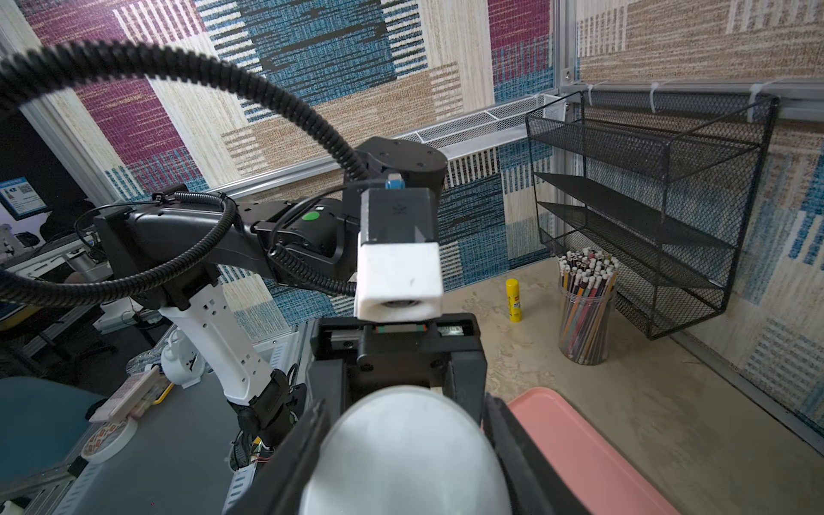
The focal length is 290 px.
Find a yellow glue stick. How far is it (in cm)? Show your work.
Position in the image: (513, 290)
Endpoints: (512, 278), (515, 322)
Span in the image = √((515 − 512)² + (322 − 278)²) = 44 px
Actual span ≈ 10.1 cm
Distance = focal length × actual span / span in the image = 290 × 10.1 / 44 = 66.6 cm
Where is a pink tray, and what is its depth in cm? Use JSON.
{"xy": [605, 481], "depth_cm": 38.7}
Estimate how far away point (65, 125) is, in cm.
56.3
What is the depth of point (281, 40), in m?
0.56
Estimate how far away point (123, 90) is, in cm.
55.4
